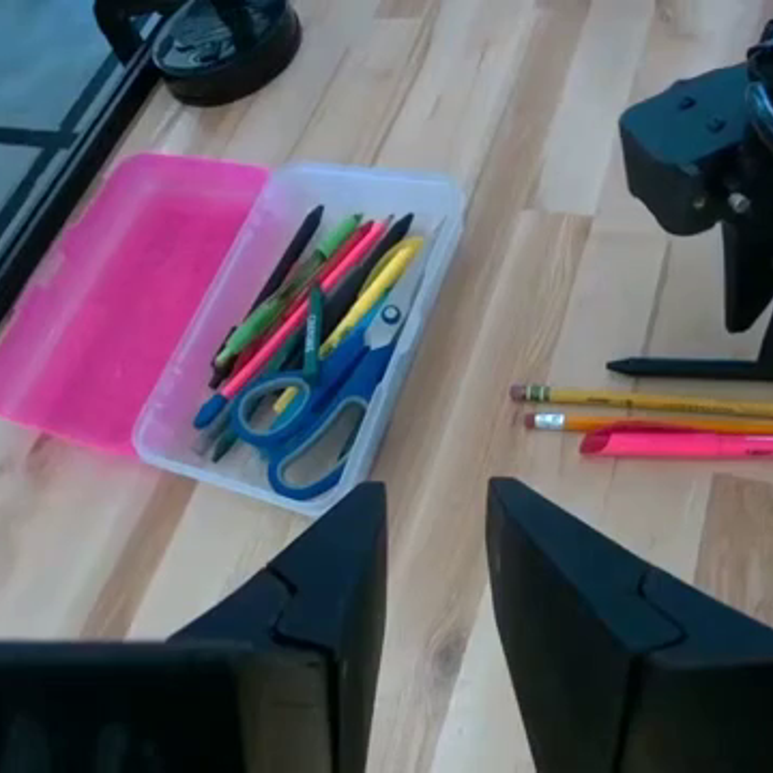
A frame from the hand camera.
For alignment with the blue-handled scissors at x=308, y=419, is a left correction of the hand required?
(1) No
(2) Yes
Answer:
2
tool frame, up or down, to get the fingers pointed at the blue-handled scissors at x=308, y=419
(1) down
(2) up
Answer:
1
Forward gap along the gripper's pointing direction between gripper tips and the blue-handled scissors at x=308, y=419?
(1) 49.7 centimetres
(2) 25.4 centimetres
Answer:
2
